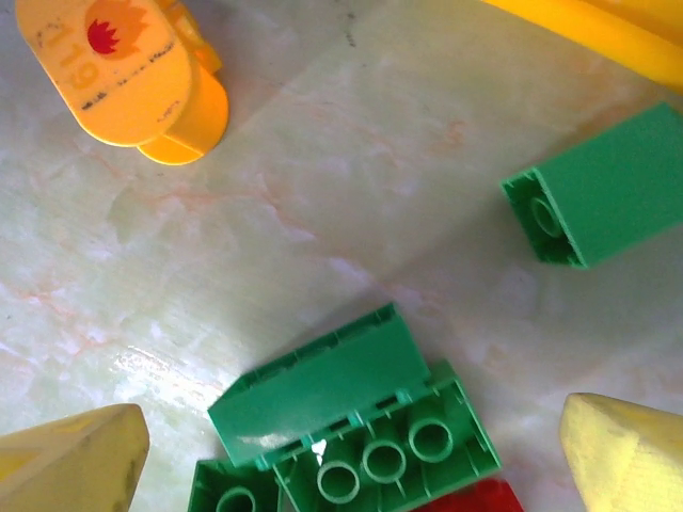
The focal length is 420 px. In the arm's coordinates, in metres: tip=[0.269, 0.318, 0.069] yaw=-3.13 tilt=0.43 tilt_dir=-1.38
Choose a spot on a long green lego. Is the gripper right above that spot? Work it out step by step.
Long green lego: at (601, 197)
Where the gripper would land: (358, 385)
Offset right in the picture ≈ 0.067 m
Offset up in the picture ≈ 0.050 m
Picture right, in the arm's axes = (cos(yaw), sin(yaw)) = (cos(-3.13), sin(-3.13)) = (-1.000, -0.012)
Picture up, in the arm's axes = (-sin(yaw), cos(yaw)) = (0.012, -1.000)
Move = offset right × picture right + offset up × picture up = 0.067 × (-1.000, -0.012) + 0.050 × (0.012, -1.000) = (-0.066, -0.051) m
New position = tip + move = (0.269, 0.318) + (-0.066, -0.051) = (0.203, 0.267) m
Distance to move = √((-0.066)² + (-0.051)²) = 0.083 m
Lined up (within 0.02 m)? 0.083 ≥ 0.02, so no
